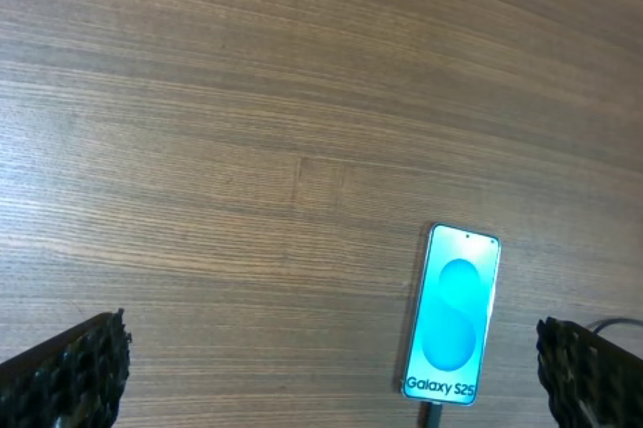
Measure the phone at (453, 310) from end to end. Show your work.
Actual size ≈ 14.5 cm
Edge pixels: (437, 401), (467, 231)
Size in pixels = √((467 − 437)² + (401 − 231)²) = 173 px
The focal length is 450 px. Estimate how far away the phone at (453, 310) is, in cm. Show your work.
Distance from the camera = focal length × actual size ÷ size in pixels = 450 × 14.5 ÷ 173 = 37.7 cm
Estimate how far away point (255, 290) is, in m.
0.341
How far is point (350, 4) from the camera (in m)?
0.389
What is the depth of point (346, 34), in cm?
38.5
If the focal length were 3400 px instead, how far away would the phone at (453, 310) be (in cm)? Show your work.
Distance from the camera = focal length × actual size ÷ size in pixels = 3400 × 14.5 ÷ 173 = 285.0 cm
